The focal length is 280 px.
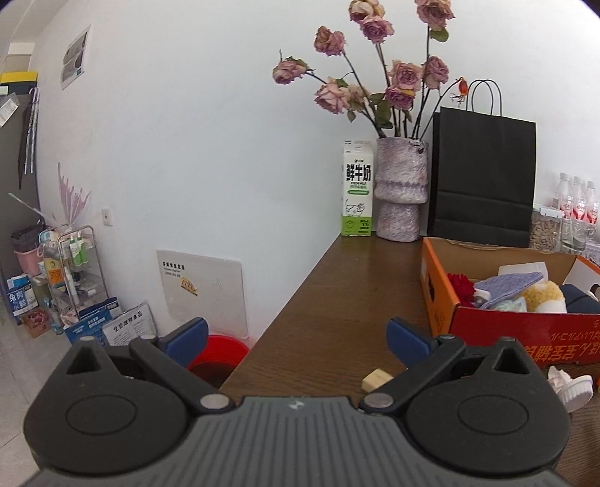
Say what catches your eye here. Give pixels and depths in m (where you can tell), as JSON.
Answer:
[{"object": "yellow block", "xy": [377, 379]}, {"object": "box", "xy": [525, 337], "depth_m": 0.187}, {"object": "white cap", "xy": [574, 393]}, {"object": "table", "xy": [338, 300], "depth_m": 0.378}]

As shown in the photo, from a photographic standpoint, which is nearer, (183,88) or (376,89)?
(376,89)

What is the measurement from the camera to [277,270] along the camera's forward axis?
0.912 metres

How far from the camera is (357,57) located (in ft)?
2.035

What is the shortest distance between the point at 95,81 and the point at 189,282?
118.0 centimetres

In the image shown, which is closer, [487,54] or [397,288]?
[397,288]

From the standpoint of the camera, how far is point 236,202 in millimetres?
887

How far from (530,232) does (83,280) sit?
2.070 metres

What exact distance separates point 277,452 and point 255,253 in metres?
0.888

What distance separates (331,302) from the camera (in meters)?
0.375

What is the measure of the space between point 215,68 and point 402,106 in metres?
0.642

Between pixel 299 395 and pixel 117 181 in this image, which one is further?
pixel 117 181

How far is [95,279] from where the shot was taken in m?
1.332

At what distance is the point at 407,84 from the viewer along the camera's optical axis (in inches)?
17.39

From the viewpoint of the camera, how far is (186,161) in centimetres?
90.8

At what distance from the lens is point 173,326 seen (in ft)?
3.973

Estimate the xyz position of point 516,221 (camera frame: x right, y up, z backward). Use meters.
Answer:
(0.514, 0.067, -0.507)

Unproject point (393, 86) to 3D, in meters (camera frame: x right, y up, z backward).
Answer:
(0.185, 0.319, -0.453)
